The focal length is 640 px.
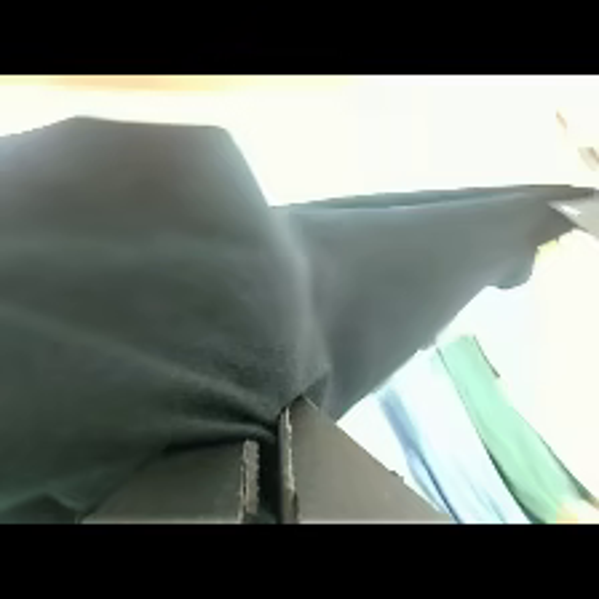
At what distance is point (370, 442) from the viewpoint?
0.84 metres

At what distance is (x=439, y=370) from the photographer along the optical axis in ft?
3.42

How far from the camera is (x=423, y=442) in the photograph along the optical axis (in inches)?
35.92

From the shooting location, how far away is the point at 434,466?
0.90 metres

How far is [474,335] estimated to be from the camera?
1.19 metres
